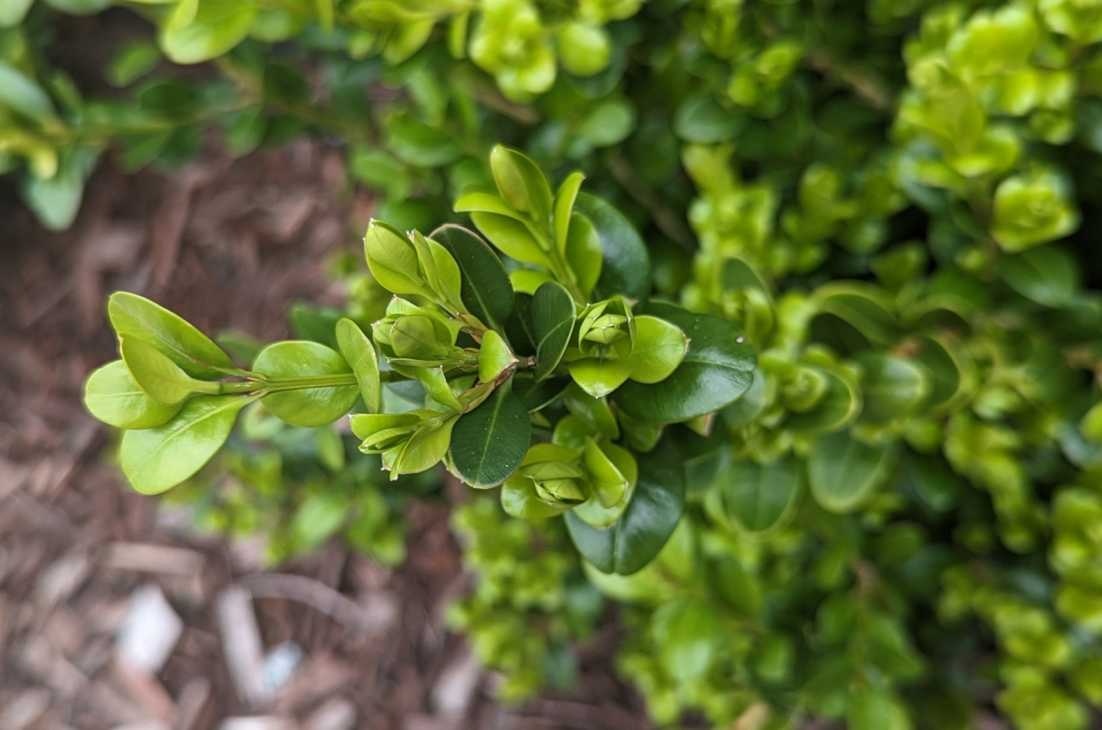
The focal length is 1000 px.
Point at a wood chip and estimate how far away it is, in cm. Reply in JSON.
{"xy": [242, 645], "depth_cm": 41.1}
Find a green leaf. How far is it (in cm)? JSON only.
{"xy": [695, 372], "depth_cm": 14.0}
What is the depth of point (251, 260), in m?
0.453
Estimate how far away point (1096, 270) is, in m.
0.255
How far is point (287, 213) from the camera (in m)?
0.451
